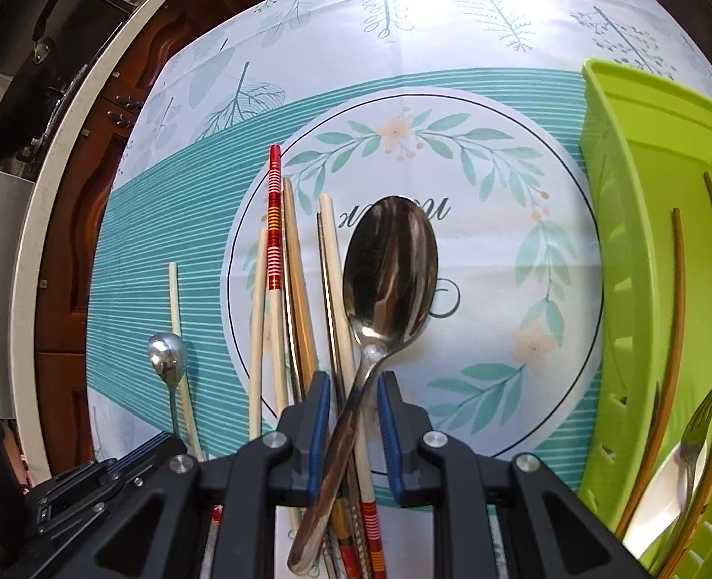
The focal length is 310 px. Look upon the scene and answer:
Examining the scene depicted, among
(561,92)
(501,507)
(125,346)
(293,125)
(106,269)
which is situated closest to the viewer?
(501,507)

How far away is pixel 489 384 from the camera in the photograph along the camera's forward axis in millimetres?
114

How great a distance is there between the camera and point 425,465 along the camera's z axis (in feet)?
0.24

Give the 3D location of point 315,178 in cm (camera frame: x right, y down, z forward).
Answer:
(-2.2, -6.1, 16.0)

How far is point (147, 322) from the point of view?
0.20 meters

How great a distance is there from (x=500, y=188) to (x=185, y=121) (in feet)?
0.91

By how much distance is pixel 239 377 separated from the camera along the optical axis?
6.25 inches

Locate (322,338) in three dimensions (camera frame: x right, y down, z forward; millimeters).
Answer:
(-16, 23, 144)

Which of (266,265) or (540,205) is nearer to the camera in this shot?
(540,205)

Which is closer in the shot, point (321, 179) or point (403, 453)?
point (403, 453)

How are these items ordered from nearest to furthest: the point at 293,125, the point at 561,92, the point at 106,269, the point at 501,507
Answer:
1. the point at 501,507
2. the point at 561,92
3. the point at 293,125
4. the point at 106,269

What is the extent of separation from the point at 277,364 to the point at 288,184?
0.320 ft

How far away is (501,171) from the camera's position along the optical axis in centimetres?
12.4

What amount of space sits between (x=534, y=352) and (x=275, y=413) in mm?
128

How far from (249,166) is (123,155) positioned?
26.8 centimetres

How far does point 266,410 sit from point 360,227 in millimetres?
105

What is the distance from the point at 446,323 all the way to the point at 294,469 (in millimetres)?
84

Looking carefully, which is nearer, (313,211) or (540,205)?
(540,205)

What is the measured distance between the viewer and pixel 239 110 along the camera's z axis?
0.20 m

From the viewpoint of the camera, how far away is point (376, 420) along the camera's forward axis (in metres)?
0.13

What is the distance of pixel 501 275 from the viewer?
4.67 inches

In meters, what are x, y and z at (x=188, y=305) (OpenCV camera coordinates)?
(-0.111, 0.010, 0.183)

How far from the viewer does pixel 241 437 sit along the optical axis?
0.15 meters
